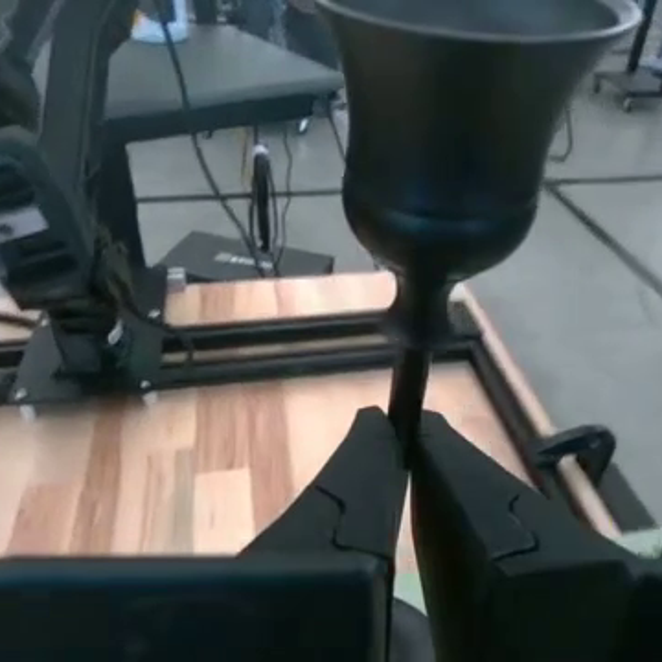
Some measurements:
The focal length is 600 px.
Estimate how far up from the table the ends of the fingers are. 30.6cm
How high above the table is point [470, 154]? 36.0cm
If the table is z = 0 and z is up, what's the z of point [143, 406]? 0.0cm
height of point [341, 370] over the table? 0.0cm
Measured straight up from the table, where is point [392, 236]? 34.7cm
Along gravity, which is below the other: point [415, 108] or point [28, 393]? point [28, 393]
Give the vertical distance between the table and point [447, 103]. 36.6cm
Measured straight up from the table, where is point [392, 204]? 35.1cm
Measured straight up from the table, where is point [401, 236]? 34.7cm
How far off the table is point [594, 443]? 2.8cm
